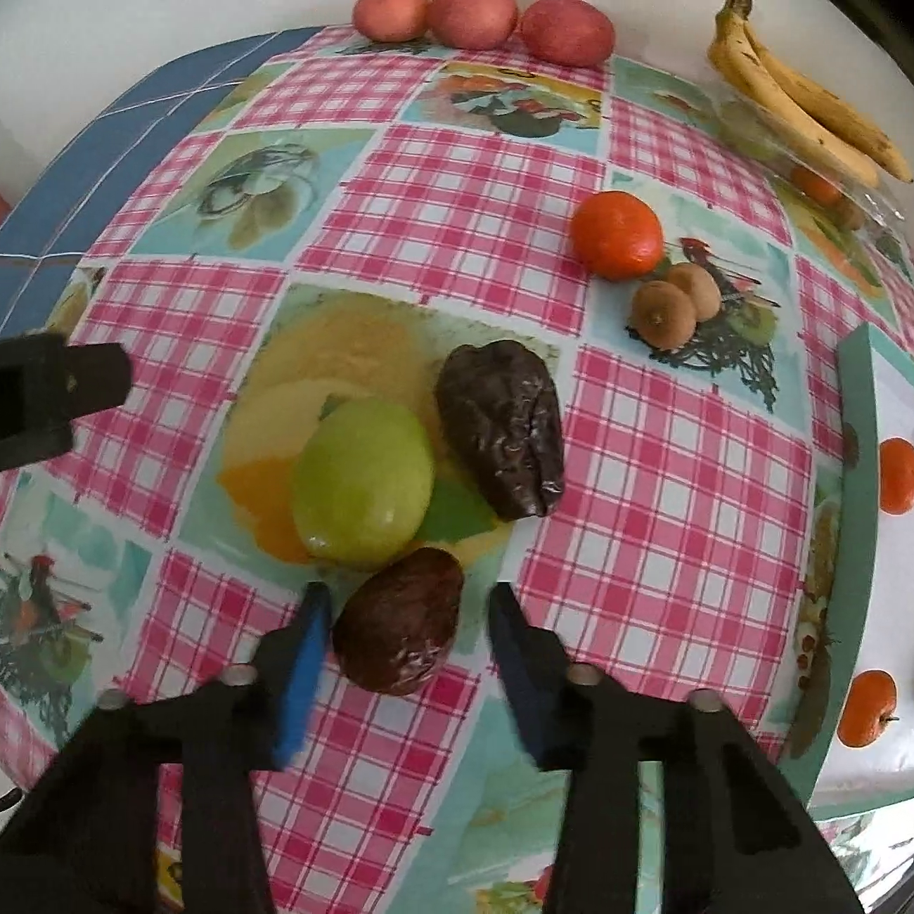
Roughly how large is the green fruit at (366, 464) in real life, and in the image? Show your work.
Real size ≈ 4.5 cm
Edges: (343, 562), (382, 400)
Size in pixels = √((382 - 343)² + (562 - 400)²) = 167 px
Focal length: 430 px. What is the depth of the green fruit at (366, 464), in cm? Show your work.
Distance from the camera = focal length · real size / size in pixels = 430 · 4.5 / 167 = 11.6 cm
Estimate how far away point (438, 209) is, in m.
0.167
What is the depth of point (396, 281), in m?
0.159
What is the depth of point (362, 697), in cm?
12.6
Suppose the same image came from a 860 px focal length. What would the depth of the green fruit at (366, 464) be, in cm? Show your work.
Distance from the camera = focal length · real size / size in pixels = 860 · 4.5 / 167 = 23.2 cm
